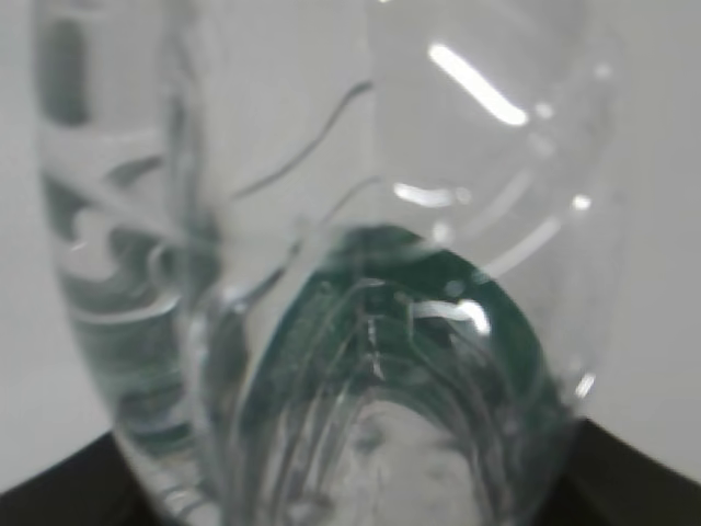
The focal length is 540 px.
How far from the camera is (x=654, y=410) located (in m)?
0.335

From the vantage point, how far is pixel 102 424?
35.5 cm

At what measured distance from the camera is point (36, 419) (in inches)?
11.68

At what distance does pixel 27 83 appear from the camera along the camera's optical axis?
0.879ft

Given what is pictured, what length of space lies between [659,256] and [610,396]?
9.3 centimetres

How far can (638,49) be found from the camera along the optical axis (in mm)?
355

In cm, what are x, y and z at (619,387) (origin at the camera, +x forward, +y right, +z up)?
(33.8, 16.6, -9.0)

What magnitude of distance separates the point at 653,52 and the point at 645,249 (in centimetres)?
12.8

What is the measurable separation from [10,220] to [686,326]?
1.270ft

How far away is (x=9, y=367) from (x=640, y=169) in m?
0.382

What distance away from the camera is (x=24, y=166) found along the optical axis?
27.2 cm

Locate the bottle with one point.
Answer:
[329, 219]

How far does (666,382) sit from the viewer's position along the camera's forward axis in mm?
336

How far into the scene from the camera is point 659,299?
34.0 cm

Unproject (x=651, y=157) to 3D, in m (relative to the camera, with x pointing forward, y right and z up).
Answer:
(0.347, 0.191, 0.055)
